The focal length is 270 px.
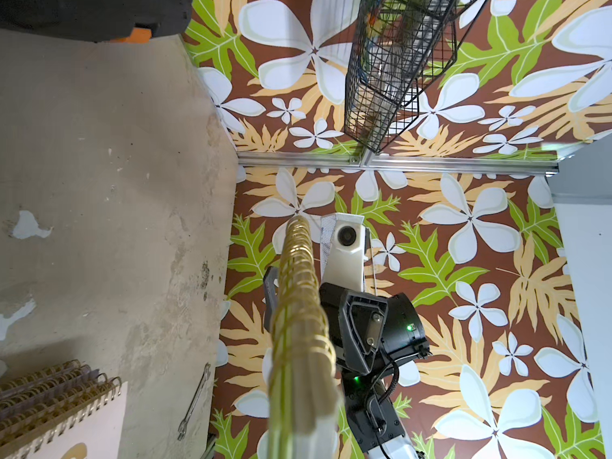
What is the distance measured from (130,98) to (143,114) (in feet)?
0.090

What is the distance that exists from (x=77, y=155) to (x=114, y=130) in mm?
54

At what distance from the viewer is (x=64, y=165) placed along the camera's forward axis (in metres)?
0.218

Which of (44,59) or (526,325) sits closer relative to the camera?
(44,59)

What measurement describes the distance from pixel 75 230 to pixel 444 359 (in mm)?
753

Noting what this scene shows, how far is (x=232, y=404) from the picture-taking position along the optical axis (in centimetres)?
65.7

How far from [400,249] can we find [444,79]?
1.235ft

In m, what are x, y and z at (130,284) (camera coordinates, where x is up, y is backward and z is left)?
(-0.063, -0.319, 0.212)

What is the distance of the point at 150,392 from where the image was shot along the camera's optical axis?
37.6 centimetres

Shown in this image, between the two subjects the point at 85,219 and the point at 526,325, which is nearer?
the point at 85,219

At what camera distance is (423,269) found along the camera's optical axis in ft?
2.357

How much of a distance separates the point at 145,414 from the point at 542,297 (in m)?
0.886

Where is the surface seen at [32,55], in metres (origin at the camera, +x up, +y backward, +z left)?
(0.118, -0.184, 0.198)

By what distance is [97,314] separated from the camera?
0.267 m

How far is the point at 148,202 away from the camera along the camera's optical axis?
0.340 meters

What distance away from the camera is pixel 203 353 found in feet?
1.922

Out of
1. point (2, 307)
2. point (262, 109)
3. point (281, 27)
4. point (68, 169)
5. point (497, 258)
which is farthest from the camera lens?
point (497, 258)

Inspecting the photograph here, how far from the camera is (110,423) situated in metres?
0.231

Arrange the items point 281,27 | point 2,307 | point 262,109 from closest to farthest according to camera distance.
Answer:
1. point 2,307
2. point 281,27
3. point 262,109

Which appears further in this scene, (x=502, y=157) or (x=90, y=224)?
(x=502, y=157)

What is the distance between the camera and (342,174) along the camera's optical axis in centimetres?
76.7

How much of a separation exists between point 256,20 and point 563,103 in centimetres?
60.0

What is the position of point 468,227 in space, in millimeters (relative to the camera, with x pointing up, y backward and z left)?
(6, -745, -428)
